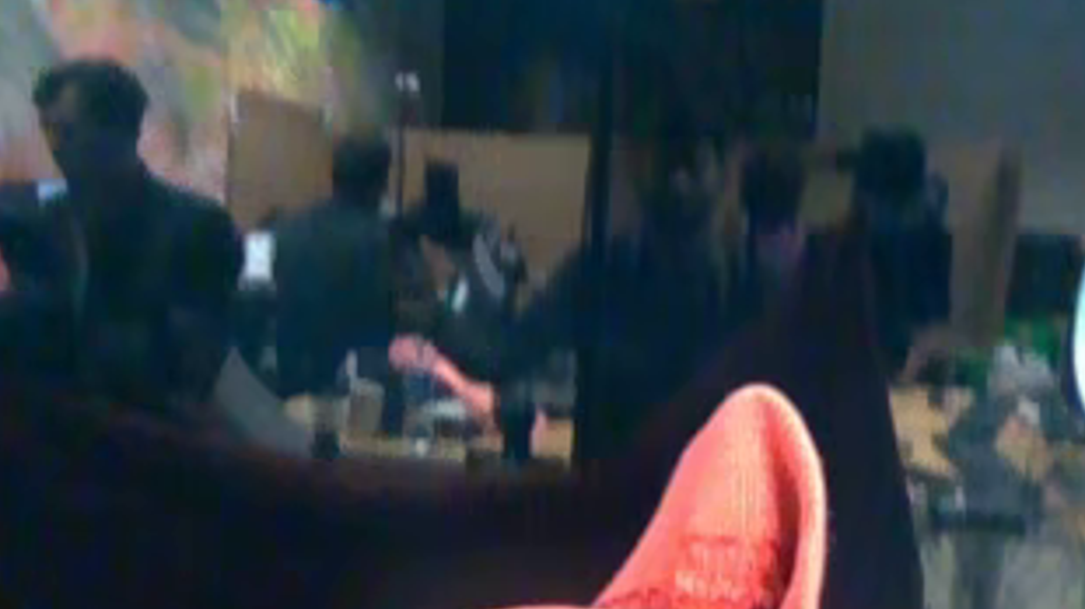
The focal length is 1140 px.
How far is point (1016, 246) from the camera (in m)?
0.400
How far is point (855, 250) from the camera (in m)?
0.408
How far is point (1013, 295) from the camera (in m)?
0.403
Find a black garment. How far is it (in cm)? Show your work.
Location: (330, 267)
Edge pixels: (331, 201), (337, 372)
Span in pixels = √((337 − 331)² + (372 − 201)²) = 171 px
Actual span ≈ 6.6 cm
Distance from the camera = focal length × actual span ÷ span in pixels = 1140 × 6.6 ÷ 171 = 44.0 cm
